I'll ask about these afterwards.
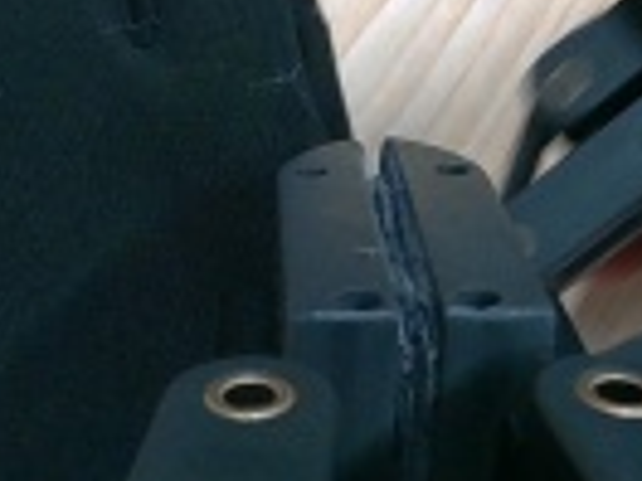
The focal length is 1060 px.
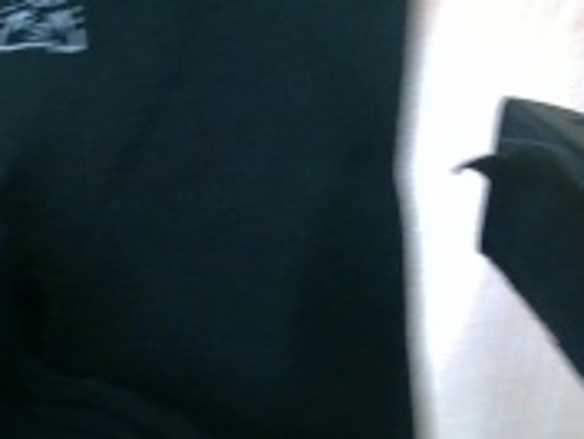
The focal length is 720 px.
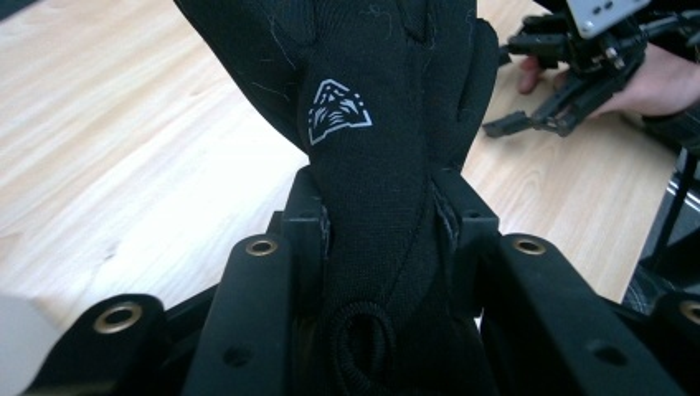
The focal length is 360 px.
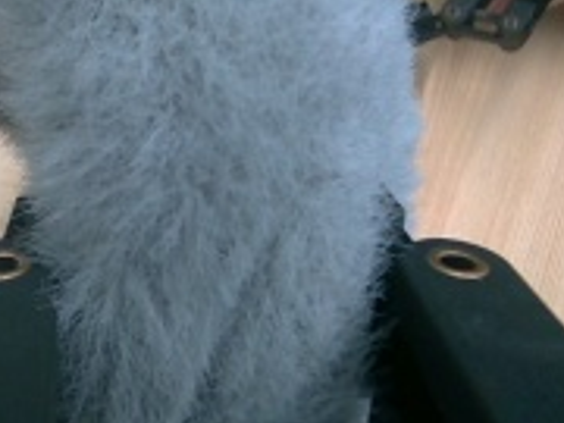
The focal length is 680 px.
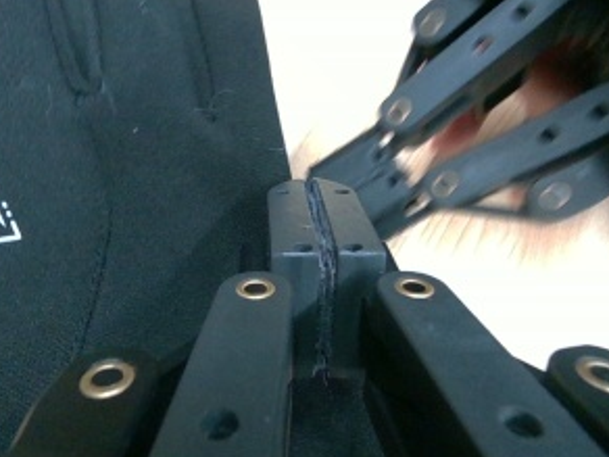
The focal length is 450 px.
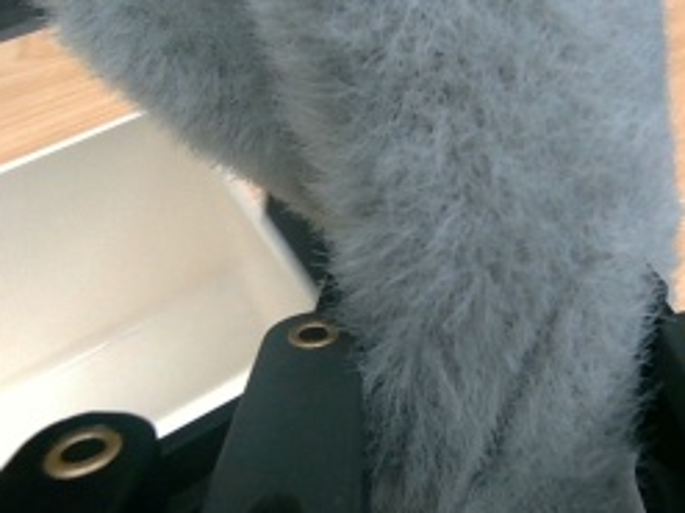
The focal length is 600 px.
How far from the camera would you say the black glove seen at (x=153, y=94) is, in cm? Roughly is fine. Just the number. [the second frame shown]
14
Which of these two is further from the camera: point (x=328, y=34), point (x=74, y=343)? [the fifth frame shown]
point (x=328, y=34)
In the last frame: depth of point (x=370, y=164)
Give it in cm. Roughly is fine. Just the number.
7
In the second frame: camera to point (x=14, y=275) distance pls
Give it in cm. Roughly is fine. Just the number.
13
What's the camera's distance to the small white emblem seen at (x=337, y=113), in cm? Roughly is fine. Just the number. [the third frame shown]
9
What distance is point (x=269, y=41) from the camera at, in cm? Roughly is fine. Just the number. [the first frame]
18
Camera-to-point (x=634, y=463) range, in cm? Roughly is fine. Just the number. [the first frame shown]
7
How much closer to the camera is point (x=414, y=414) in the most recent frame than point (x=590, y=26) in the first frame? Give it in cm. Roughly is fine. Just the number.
6
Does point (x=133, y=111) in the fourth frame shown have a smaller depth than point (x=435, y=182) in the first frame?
yep
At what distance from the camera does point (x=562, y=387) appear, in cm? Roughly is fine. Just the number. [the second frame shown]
15
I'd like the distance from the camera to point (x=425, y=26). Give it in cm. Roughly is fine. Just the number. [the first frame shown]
22
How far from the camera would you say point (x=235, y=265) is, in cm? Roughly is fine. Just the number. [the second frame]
13
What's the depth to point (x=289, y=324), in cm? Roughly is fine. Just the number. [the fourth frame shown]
8
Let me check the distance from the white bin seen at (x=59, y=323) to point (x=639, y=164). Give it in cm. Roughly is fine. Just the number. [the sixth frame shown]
31
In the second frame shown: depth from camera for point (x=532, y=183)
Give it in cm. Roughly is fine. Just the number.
10
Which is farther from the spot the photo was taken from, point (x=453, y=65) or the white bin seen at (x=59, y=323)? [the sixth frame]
white bin seen at (x=59, y=323)
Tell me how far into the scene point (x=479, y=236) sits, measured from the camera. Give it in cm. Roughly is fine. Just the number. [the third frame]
8
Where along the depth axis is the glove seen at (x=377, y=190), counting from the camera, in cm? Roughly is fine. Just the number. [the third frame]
9
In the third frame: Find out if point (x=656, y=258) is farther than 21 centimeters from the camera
yep
